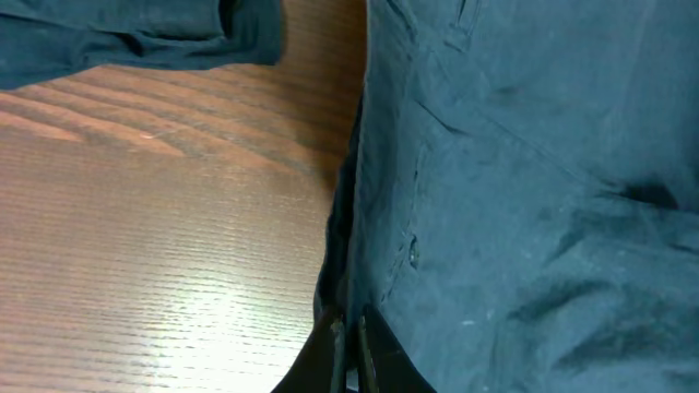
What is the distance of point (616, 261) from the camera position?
0.27 meters

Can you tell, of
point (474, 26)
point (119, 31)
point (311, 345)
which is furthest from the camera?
point (474, 26)

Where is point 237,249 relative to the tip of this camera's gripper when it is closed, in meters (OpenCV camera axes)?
(-0.078, 0.002, 0.148)

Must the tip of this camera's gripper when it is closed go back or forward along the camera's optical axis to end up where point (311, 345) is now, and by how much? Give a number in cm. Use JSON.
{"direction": "back", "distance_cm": 2.5}

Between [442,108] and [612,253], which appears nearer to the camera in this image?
[442,108]

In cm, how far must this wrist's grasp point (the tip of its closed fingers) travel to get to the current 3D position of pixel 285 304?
16.8

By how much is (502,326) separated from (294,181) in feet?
0.62

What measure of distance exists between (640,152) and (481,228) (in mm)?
133

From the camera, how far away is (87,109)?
0.726ft

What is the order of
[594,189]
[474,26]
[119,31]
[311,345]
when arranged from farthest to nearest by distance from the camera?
1. [594,189]
2. [474,26]
3. [119,31]
4. [311,345]

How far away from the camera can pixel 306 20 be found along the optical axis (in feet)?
0.83

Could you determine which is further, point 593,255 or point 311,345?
point 593,255

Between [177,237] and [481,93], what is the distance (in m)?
0.23

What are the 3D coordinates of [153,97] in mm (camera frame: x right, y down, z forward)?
(-130, -65, 230)

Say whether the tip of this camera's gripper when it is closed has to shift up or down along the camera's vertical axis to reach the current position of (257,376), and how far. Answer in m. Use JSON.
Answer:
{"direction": "down", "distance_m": 0.092}

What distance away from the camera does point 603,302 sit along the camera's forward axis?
0.27 meters

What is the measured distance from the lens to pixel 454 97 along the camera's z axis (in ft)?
0.81

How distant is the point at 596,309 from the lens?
0.27 meters

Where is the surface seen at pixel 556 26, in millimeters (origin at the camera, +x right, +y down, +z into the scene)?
(139, -116, 239)

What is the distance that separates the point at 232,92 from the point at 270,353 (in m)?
0.18

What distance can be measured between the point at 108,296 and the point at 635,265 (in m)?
0.37

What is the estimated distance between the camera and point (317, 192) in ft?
0.84

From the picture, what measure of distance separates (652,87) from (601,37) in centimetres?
5.5

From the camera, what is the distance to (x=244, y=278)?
24.5 centimetres

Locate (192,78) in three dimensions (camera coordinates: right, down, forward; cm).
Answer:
(-10.7, -8.0, 23.5)

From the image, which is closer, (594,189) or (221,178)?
(221,178)

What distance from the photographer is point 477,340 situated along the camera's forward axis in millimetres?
263
